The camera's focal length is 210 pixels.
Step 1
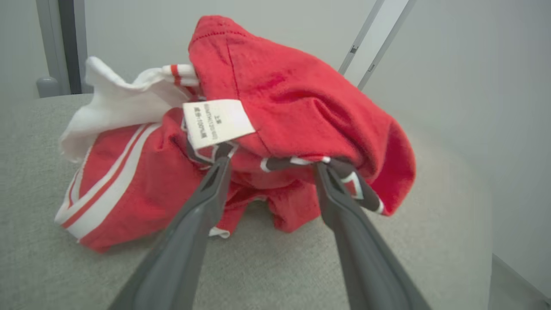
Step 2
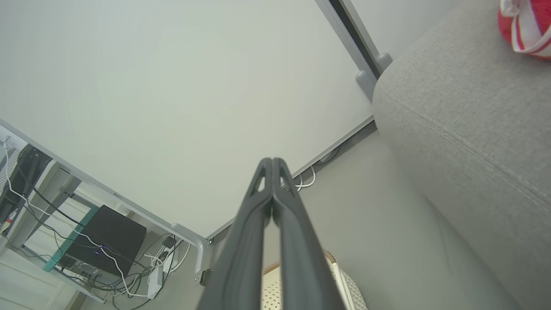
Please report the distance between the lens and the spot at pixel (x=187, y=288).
Approx. 38.4 in
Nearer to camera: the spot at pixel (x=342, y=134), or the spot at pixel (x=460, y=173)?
The spot at pixel (x=460, y=173)
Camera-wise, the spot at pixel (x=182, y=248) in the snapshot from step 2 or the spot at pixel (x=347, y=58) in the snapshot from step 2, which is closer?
The spot at pixel (x=347, y=58) in the snapshot from step 2
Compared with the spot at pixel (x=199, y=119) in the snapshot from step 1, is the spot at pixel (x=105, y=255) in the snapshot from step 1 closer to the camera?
No
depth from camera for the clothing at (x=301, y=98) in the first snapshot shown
Approx. 4.5 in
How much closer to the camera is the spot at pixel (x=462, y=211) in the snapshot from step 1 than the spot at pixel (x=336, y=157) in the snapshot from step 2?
20.5 in
